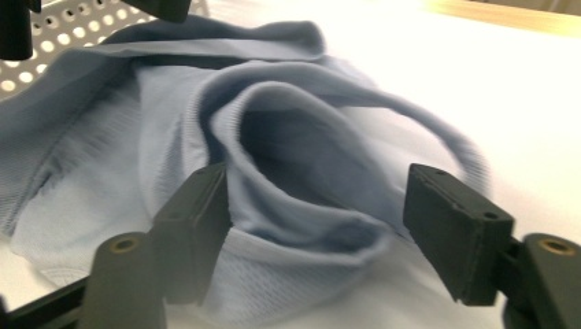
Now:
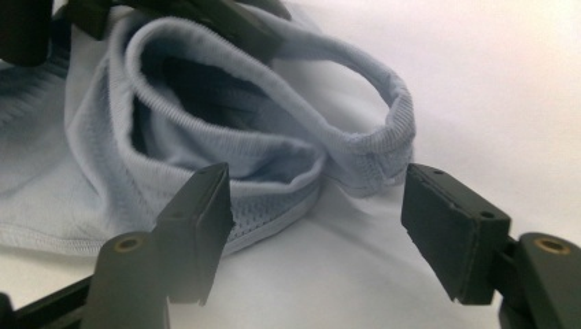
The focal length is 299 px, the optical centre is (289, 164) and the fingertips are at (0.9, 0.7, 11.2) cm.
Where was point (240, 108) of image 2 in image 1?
[296, 163]
